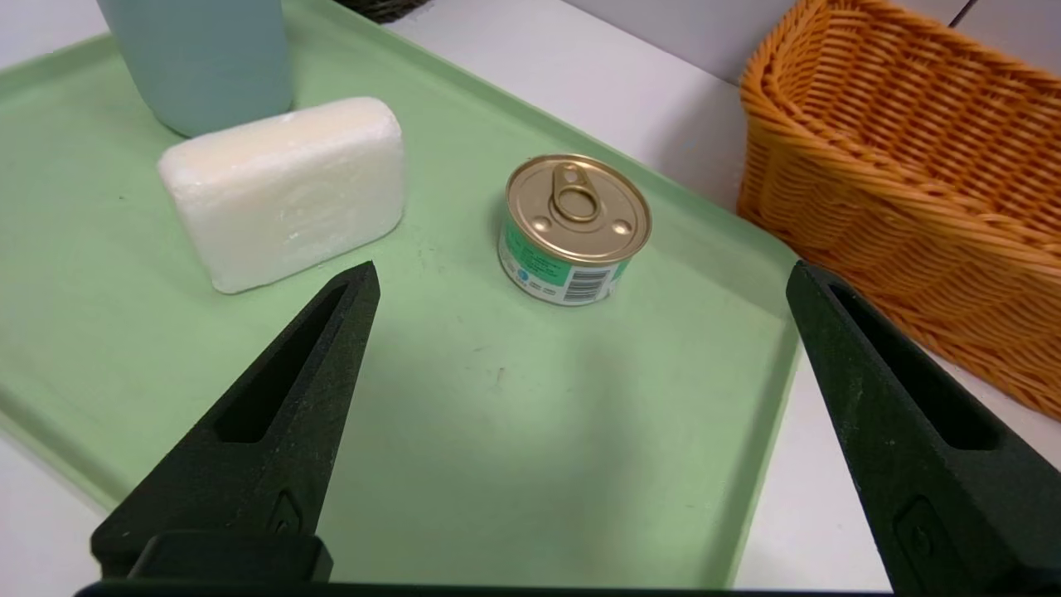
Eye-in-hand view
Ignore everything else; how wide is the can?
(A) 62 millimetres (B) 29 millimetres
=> (A) 62 millimetres
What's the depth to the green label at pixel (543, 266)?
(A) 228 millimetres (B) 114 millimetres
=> (A) 228 millimetres
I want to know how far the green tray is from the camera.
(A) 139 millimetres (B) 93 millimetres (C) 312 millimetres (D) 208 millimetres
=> (D) 208 millimetres
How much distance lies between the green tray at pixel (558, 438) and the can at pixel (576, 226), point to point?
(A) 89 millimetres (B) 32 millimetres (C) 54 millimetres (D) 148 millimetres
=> (A) 89 millimetres
